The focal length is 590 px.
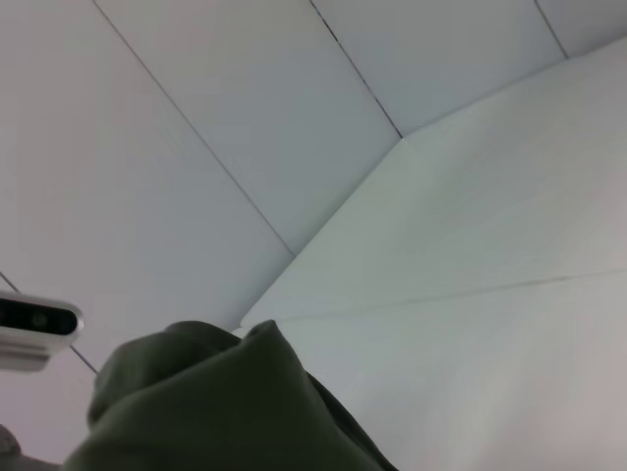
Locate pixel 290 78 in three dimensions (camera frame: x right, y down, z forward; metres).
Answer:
(-0.056, -0.307, 1.148)

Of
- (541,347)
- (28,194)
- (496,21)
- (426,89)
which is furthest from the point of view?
(426,89)

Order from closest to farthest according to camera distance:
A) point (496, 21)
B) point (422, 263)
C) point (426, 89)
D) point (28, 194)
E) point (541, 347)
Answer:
1. point (541, 347)
2. point (422, 263)
3. point (28, 194)
4. point (496, 21)
5. point (426, 89)

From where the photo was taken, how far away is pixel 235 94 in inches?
42.56

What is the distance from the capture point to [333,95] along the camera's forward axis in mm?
1196

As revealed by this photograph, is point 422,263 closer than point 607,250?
No

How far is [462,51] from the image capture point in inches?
41.79

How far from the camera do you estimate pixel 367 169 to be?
1.219 m

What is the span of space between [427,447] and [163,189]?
679mm

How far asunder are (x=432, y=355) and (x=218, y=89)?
70.3 cm

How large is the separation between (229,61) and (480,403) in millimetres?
827

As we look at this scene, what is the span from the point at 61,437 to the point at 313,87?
0.752 meters

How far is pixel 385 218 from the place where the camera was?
0.933 meters

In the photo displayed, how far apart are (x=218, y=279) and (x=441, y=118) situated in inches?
21.29

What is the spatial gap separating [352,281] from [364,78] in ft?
1.872

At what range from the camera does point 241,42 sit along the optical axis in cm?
109.9

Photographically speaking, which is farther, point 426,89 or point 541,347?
point 426,89

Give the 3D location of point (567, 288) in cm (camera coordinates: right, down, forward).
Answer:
(20.3, 4.1, 49.0)

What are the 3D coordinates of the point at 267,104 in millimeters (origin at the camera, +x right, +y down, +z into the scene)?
(-97, -251, 1115)

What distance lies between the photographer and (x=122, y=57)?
3.188 ft

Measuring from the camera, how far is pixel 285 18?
1156mm

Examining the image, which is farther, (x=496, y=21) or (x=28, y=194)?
(x=496, y=21)

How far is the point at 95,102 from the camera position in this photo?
93.8cm
